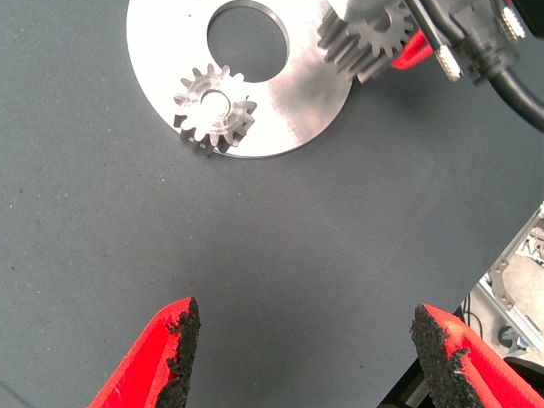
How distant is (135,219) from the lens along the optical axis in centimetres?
21.4

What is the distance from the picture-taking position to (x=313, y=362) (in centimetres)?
23.4

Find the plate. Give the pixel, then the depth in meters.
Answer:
[163, 38], 0.222 meters

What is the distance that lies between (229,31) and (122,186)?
11.2 centimetres

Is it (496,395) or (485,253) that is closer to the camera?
(496,395)

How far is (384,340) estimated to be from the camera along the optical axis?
24.8cm

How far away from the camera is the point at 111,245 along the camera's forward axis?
0.210 metres

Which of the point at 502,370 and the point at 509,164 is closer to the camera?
the point at 502,370

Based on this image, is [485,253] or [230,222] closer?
[230,222]

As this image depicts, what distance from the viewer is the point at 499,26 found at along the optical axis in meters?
0.123

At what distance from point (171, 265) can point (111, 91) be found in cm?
10.2

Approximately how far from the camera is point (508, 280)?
1.288 metres

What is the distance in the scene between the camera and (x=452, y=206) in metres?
0.269

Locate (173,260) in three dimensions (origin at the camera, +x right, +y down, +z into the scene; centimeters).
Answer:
(-5.6, 3.2, 21.8)

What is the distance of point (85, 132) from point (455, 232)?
24.2cm

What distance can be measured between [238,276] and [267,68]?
0.128m

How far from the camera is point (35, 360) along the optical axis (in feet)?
0.640

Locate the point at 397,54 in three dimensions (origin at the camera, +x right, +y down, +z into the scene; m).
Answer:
(0.058, -0.070, 0.184)
